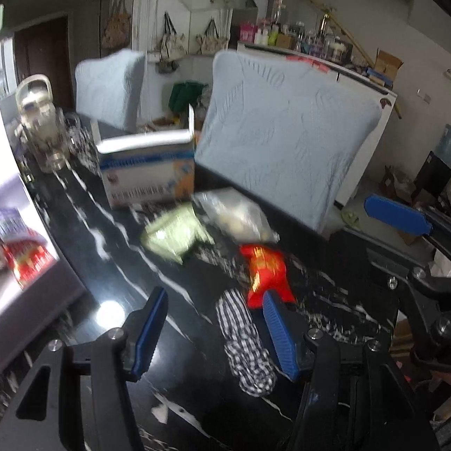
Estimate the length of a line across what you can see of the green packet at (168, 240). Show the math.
True size ≈ 6.6 cm
Edge pixels: (151, 251), (200, 221)
Size in pixels = √((200 - 151)² + (251 - 221)²) = 57 px
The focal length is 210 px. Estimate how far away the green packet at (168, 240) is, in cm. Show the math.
Distance from the camera = focal length · true size / size in pixels = 210 · 6.6 / 57 = 24.3 cm
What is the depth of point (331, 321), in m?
0.188
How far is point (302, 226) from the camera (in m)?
0.275
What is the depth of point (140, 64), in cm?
38.9
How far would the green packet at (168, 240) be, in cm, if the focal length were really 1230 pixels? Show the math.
Distance from the camera = focal length · true size / size in pixels = 1230 · 6.6 / 57 = 142.4 cm
